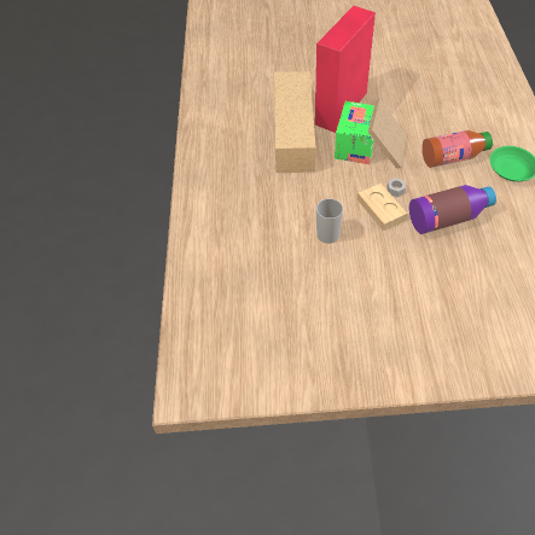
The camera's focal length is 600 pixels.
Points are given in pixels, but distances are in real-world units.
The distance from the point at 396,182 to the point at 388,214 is 2.9 in.
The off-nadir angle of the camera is 36°.
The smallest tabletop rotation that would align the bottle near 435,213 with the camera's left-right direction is 18°.
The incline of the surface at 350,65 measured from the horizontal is 90°.
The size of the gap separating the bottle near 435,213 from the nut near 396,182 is 1.6 in.
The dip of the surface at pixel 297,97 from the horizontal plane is 0°.
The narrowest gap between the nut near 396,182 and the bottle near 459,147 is 2.3 in.
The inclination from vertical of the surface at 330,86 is 0°.
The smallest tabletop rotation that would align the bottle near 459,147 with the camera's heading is 79°.
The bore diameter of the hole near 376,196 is 0.8 in.
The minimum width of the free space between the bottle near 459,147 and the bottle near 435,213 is 2.6 in.
